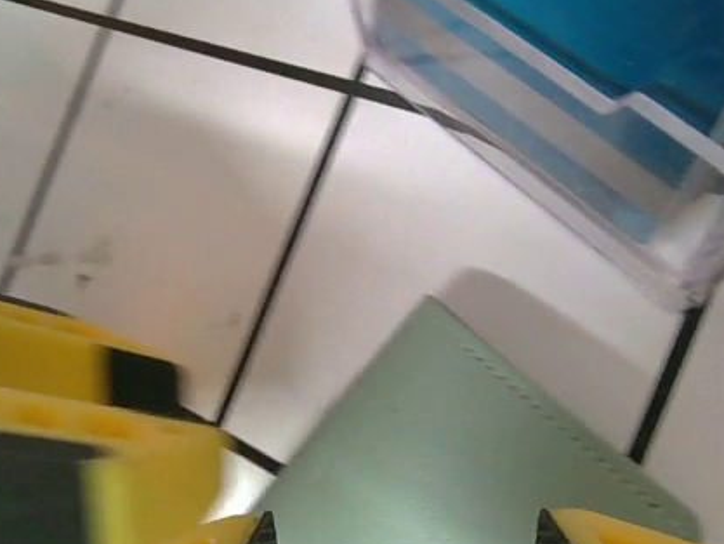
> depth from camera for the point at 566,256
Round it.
15 centimetres.
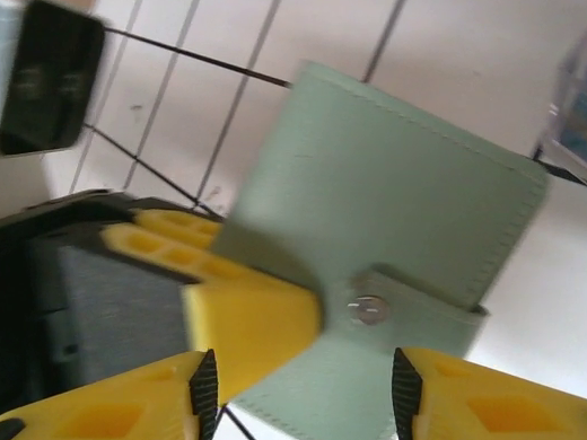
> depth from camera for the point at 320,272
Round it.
12 centimetres.
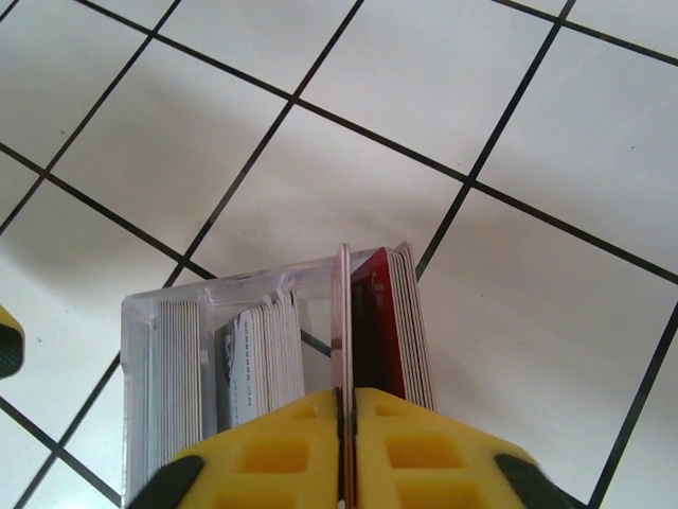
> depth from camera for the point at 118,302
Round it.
20 centimetres.
